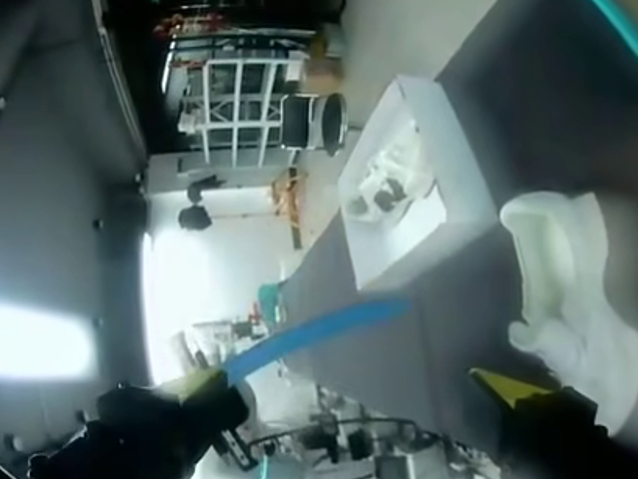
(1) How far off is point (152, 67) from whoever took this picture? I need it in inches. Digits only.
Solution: 151.5
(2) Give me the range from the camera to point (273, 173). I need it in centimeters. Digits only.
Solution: 515.7
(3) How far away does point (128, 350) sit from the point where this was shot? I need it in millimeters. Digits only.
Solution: 4108
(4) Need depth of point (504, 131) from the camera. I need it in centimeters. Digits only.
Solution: 40.3
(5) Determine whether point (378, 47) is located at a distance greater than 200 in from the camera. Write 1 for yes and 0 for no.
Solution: 0
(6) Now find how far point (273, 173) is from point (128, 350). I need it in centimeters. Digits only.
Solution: 353.4
